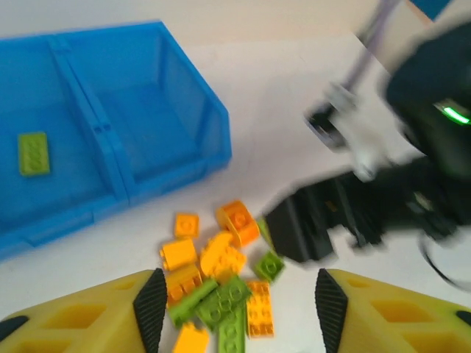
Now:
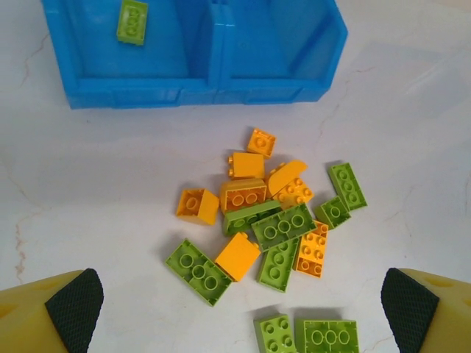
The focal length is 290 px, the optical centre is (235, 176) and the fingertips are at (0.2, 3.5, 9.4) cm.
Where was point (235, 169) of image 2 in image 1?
[168, 262]
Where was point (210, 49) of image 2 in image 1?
[107, 171]
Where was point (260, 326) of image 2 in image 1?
out of view
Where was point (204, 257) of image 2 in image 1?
out of view
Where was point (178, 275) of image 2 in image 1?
out of view
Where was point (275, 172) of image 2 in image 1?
[205, 253]
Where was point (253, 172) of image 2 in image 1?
[185, 258]
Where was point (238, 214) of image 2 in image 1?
[181, 307]
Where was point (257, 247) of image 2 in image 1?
[206, 333]
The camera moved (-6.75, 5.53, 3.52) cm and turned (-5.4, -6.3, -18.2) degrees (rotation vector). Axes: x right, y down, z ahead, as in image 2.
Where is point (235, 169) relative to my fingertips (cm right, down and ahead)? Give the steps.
In image 1: (168, 262)
Lens distortion: small
With the camera's turn undone = (168, 262) rotated by (5.4, 6.3, 18.2) degrees = (183, 213)
Disparity in x = 183 − 235 = -52 px
Pixels from centre = 183 − 235 = -52 px
Depth = (focal length × move right − pixels from centre × move ahead) ÷ disparity = (290 × (-6.75) − (-52) × 3.52) ÷ (-52) = (-1957.5 − (-183.04)) ÷ (-52) = -1774.46 ÷ (-52) = 34.1 cm
Right of the camera = (x − centre x) × depth ÷ focal length = (235 − 235) × 34.1 ÷ 290 = 0.0 cm
Down from the camera = (y − centre y) × depth ÷ focal length = (169 − 176) × 34.1 ÷ 290 = -0.8 cm
Offset = (right, down, depth) − fingertips = (0.0, -0.8, 34.1) − (0.2, 3.5, 9.4) = (-0.2, -4.3, 24.7) cm
Between the fingers? no
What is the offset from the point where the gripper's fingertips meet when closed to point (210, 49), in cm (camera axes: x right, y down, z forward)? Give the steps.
In image 1: (107, 171)
Lens distortion: small
With the camera's turn undone = (107, 171) rotated by (5.4, 6.3, 18.2) degrees = (154, 111)
Disparity in y = 111 − 49 = 62 px
Pixels from centre = 111 − 176 = -65 px
Depth = (focal length × move down − pixels from centre × move ahead) ÷ disparity = (290 × 5.53 − (-65) × 3.52) ÷ 62 = (1603.7 − (-228.8)) ÷ 62 = 1832.5 ÷ 62 = 29.6 cm
Right of the camera = (x − centre x) × depth ÷ focal length = (210 − 235) × 29.6 ÷ 290 = -2.6 cm
Down from the camera = (y − centre y) × depth ÷ focal length = (49 − 176) × 29.6 ÷ 290 = -13.0 cm
Offset = (right, down, depth) − fingertips = (-2.6, -13.0, 29.6) − (0.2, 3.5, 9.4) = (-2.8, -16.5, 20.2) cm
Between the fingers? no
